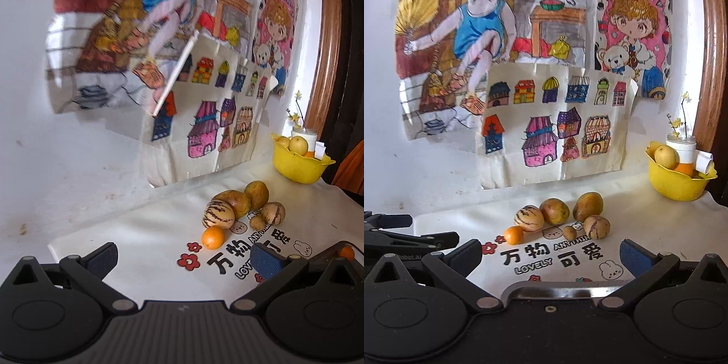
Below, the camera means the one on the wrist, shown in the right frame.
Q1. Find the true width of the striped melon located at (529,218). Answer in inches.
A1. 2.2 in

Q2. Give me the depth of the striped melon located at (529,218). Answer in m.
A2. 0.380 m

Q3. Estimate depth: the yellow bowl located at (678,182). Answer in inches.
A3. 17.3 in

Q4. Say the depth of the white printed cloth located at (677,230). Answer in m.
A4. 0.407 m

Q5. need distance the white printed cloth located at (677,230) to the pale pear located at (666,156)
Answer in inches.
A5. 6.6 in

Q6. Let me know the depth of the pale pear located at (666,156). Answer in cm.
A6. 43.3 cm

